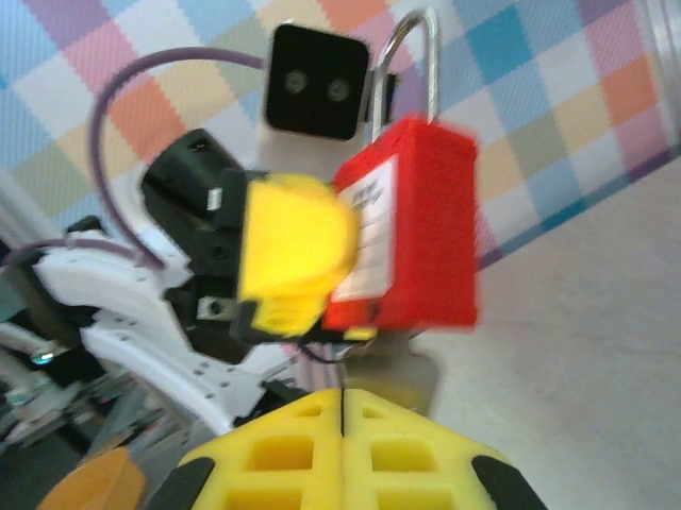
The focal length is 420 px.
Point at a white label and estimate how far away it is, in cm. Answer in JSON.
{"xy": [369, 197], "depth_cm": 9.9}
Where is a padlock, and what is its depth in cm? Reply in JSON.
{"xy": [410, 183], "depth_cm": 8.6}
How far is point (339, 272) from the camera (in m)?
0.10
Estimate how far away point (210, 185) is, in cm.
23.6
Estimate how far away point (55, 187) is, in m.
0.64
